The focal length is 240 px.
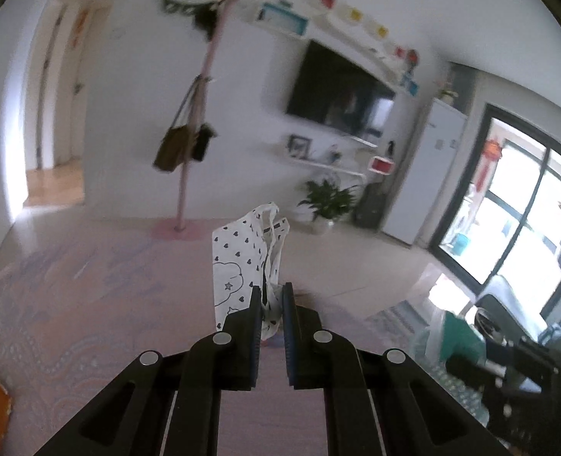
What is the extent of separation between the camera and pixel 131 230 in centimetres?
135.1

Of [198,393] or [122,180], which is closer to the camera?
[198,393]

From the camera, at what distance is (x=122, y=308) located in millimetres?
187

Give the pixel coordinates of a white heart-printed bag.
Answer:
[243, 263]

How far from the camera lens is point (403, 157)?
2.419 m

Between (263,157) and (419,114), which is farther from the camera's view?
(419,114)

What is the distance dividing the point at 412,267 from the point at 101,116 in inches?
113.15

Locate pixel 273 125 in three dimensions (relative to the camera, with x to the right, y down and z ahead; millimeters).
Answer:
(-50, -740, 1590)

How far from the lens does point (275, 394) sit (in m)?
0.166

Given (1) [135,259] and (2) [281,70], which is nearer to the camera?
(1) [135,259]

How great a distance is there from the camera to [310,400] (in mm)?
167

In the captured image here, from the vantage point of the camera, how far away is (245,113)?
144.7 cm

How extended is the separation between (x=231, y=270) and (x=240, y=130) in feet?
5.074

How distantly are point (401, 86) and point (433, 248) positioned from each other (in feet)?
6.713

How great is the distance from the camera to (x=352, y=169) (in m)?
2.180

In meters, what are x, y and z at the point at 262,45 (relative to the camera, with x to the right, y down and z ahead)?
(-0.106, -1.196, 1.198)

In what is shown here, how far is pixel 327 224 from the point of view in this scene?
2.050 m

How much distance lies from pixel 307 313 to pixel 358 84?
6.751 ft
